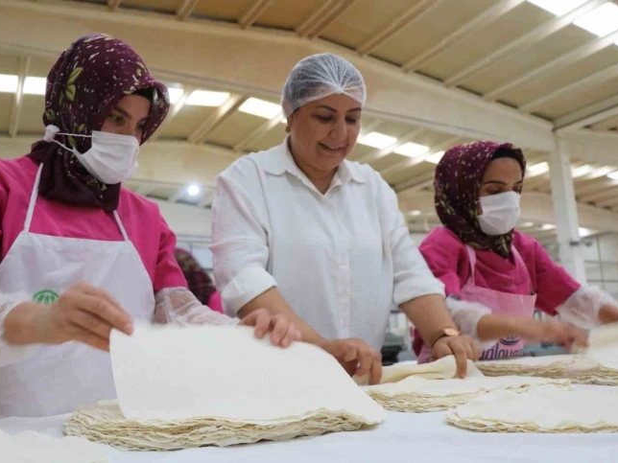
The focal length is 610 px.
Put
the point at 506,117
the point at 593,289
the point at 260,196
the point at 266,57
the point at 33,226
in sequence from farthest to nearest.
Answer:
the point at 506,117
the point at 266,57
the point at 593,289
the point at 260,196
the point at 33,226

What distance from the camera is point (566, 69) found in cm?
661

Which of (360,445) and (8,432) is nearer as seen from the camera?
(360,445)

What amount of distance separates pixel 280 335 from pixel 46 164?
69 cm

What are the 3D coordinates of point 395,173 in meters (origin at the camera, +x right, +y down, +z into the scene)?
(1.45, -0.97, 10.29)

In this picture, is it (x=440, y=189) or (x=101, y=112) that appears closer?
(x=101, y=112)

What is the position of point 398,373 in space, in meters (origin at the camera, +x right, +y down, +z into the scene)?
(0.21, 0.33, 1.41)

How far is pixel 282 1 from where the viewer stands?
18.2 ft

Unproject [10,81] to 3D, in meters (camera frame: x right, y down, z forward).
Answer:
(-3.01, -1.52, 6.09)

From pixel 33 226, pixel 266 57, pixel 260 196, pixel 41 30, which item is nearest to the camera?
pixel 33 226

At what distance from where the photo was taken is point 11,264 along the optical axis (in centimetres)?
124

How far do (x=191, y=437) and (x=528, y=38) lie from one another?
5.85 metres

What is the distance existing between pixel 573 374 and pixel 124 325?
1090 mm

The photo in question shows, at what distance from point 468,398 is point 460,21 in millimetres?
5017

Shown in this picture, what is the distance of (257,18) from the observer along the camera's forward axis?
19.0ft

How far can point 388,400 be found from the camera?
115 centimetres

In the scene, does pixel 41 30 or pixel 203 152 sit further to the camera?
pixel 203 152

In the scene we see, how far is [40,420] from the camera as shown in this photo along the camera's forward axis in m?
1.09

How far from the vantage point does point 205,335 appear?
1098mm

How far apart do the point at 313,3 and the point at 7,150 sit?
435 centimetres

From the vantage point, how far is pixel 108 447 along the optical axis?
80cm

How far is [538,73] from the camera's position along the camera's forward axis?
6.61m

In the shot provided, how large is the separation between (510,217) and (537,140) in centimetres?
647
